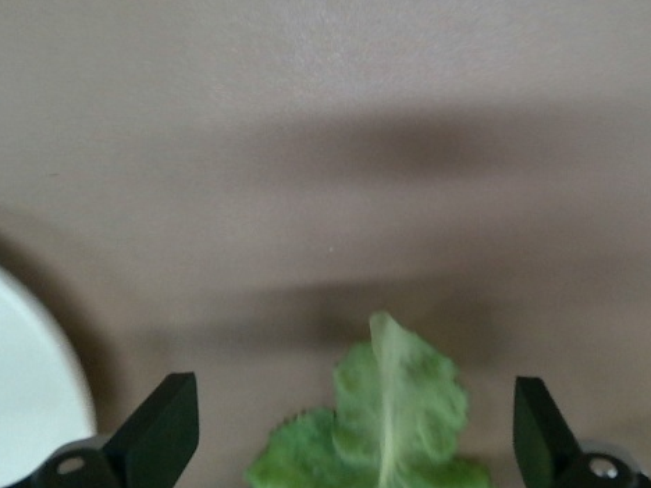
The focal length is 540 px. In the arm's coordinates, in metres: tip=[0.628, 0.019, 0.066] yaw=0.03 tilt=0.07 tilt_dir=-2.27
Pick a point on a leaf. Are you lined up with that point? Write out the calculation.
Leaf: at (381, 449)
Spot straight below the gripper: (379, 297)
Error right in the picture ~ 0.001 m
Error up in the picture ~ -0.065 m
Picture right, in the arm's axes = (cos(yaw), sin(yaw)) = (cos(0.03), sin(0.03)) = (1.000, 0.030)
Picture up, in the arm's axes = (-sin(yaw), cos(yaw)) = (-0.030, 1.000)
Move = error right * picture right + error up * picture up = 0.001 * (1.000, 0.030) + (-0.065) * (-0.030, 1.000) = (0.003, -0.065) m
Target = tip + move = (0.628, 0.019) + (0.003, -0.065) = (0.631, -0.046) m
Distance to move = sqrt(0.003**2 + (-0.065)**2) = 0.065 m
Lined up (within 0.02 m)? 0.065 >= 0.02, so no
